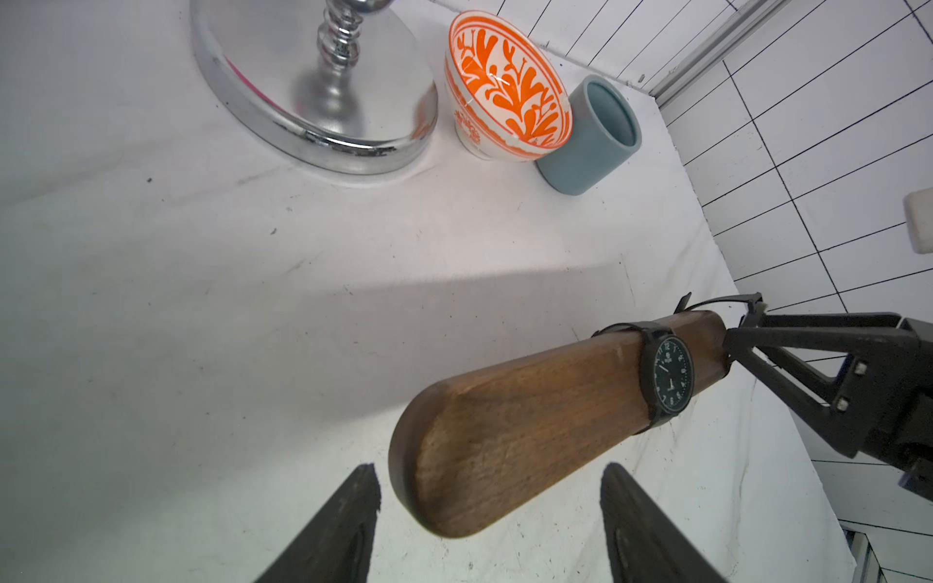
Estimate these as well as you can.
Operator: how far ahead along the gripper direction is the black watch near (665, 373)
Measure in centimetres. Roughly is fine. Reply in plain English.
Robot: The approach depth from the fingertips to the black watch near (665, 373) is about 8 cm.
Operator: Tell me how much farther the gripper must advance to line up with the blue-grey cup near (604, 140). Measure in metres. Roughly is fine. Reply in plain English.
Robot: For the fingertips to be even with the blue-grey cup near (604, 140), the arm must advance 0.23 m.
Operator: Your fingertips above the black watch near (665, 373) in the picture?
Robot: No.
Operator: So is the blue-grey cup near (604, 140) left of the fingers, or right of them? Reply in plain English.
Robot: To bring the tool in line with the blue-grey cup near (604, 140), nudge it right.
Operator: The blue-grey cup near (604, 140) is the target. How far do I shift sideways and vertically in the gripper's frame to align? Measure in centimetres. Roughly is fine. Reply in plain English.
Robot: In the gripper frame, pointing the fingers straight at the blue-grey cup near (604, 140) calls for a shift of 10 cm to the right and 7 cm up.
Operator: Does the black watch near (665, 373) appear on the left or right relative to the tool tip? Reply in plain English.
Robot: The side of the gripper that the black watch near (665, 373) is on is the right.
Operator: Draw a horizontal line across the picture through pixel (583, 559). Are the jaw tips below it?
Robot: No.
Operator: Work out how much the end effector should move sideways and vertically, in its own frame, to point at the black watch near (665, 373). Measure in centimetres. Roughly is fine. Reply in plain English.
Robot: The alignment correction needed for the black watch near (665, 373) in the gripper's own frame is 10 cm to the right and 3 cm down.
